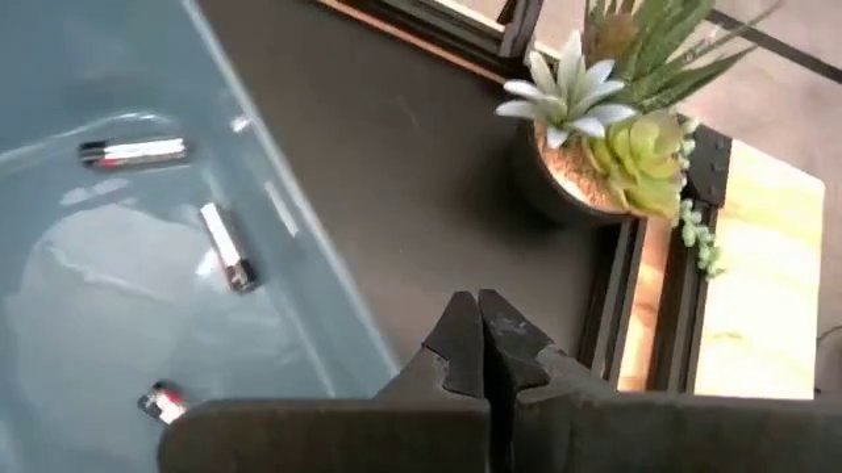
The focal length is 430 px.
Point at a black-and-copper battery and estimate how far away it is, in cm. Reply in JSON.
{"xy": [162, 401], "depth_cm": 21.1}
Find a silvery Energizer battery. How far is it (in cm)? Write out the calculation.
Pixel: (241, 276)
Endpoints: (206, 204), (247, 289)
Size in the image = √((247 - 206)² + (289 - 204)²) = 94 px
Actual size ≈ 5.6 cm
Distance from the camera = focal length · actual size / size in the image = 430 · 5.6 / 94 = 25.6 cm
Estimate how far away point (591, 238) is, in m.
0.31
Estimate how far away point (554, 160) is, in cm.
24.3
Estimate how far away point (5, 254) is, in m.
0.22
